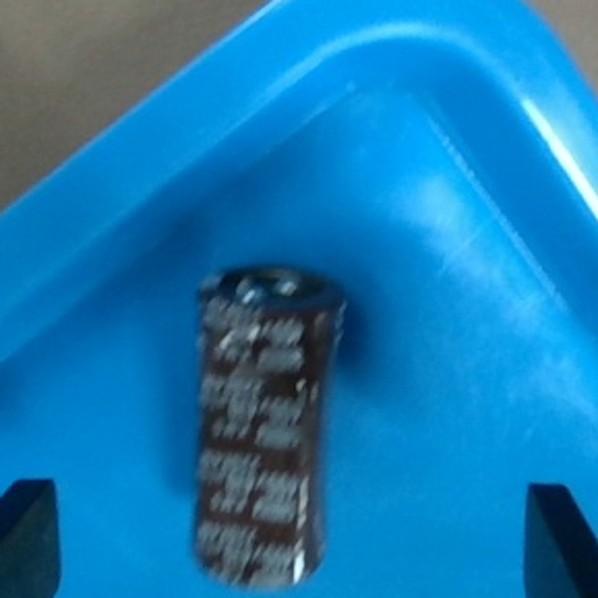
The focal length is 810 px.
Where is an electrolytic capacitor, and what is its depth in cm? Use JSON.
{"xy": [274, 319], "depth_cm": 15.0}
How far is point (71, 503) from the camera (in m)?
0.18
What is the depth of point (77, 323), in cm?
17.1
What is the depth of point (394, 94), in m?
0.16
